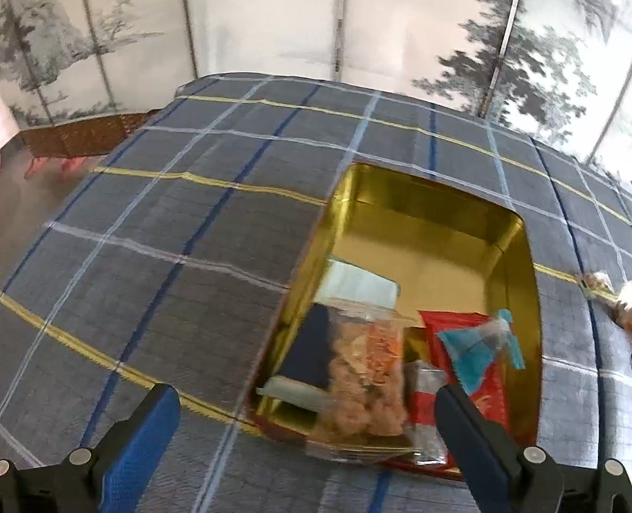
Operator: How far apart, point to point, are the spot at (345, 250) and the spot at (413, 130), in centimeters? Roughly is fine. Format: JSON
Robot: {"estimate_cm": 27}
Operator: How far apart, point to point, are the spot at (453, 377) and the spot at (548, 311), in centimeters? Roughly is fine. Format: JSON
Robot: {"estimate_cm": 17}
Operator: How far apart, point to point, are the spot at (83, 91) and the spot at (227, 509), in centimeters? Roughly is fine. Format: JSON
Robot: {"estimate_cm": 168}
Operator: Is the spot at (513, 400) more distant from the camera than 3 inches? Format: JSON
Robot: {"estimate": true}
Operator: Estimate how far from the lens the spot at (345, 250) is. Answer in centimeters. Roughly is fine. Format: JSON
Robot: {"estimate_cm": 29}
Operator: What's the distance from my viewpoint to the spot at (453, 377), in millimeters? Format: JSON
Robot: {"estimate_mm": 177}
